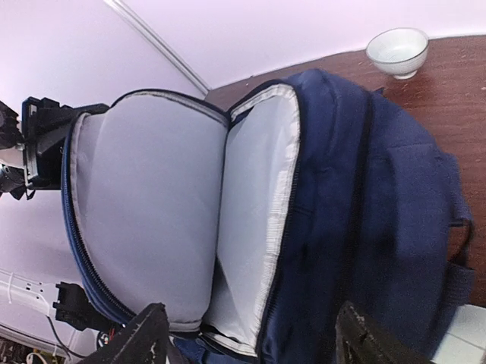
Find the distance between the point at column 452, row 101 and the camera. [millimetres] About 287 millimetres from the camera.
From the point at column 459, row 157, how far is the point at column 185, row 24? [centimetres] Around 75.2 centimetres, point to point.
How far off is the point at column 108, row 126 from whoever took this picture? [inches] That's 7.5 inches.
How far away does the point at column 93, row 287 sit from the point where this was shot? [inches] About 5.7 inches from the camera.
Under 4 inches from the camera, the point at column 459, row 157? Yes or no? No
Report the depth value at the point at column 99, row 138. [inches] The point at column 99, row 138 sits about 7.2 inches away.
